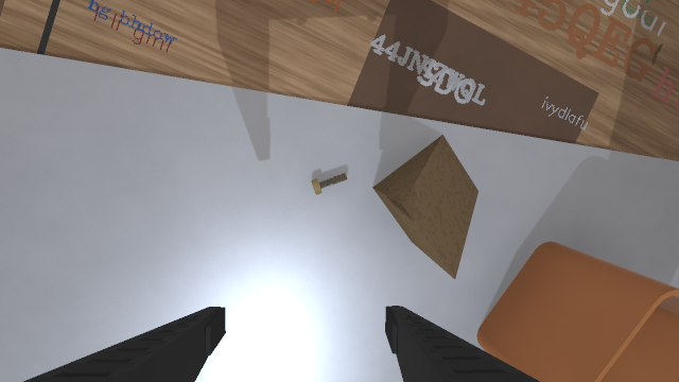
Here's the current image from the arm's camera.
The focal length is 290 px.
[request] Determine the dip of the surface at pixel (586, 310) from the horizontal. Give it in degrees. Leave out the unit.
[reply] 90
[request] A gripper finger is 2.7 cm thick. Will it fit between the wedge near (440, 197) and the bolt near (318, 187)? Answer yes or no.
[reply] no
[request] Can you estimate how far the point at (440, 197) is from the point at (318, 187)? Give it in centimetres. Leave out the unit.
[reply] 6.8
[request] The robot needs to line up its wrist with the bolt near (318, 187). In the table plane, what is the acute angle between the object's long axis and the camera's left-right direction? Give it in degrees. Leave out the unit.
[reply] 19
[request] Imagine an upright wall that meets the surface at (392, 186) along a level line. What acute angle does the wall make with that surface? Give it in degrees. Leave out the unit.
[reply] 0
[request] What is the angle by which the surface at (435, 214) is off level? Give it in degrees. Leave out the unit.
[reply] 45
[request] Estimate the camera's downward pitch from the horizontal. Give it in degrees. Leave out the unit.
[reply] 79
